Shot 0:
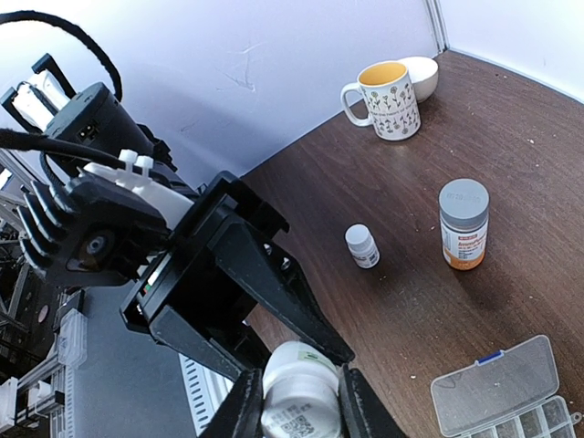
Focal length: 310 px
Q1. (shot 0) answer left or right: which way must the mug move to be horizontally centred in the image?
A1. Left

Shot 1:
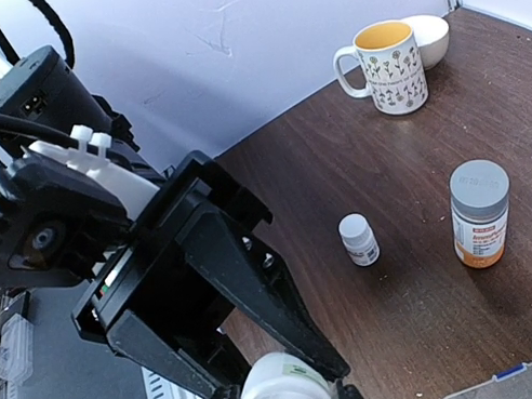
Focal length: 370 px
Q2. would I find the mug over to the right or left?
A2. Right

